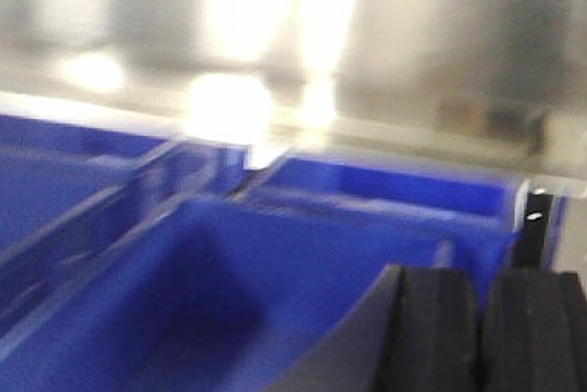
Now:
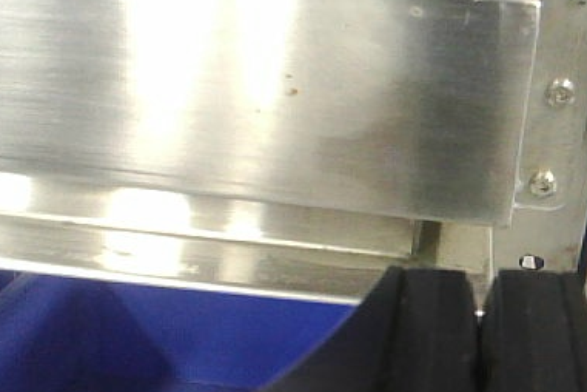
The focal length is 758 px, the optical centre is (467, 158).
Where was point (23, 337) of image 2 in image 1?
[142, 275]
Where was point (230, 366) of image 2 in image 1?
[313, 315]
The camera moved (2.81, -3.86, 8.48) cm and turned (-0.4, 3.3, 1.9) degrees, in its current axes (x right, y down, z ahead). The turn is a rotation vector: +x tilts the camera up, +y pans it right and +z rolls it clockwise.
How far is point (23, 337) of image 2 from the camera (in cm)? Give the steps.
In image 1: (142, 275)
Lens distortion: small
With the camera's turn undone = (142, 275) rotated by (0.4, -3.3, -1.9) degrees = (93, 284)
Disparity in x = 93 - 23 = 70 px
Pixels from centre = 93 - 467 = -374 px
Depth = (focal length * move right - pixels from centre * move ahead) / disparity = (758 * 2.81 - (-374) * 8.48) / 70 = (2129.98 - (-3171.52)) / 70 = 5301.5 / 70 = 75.7 cm
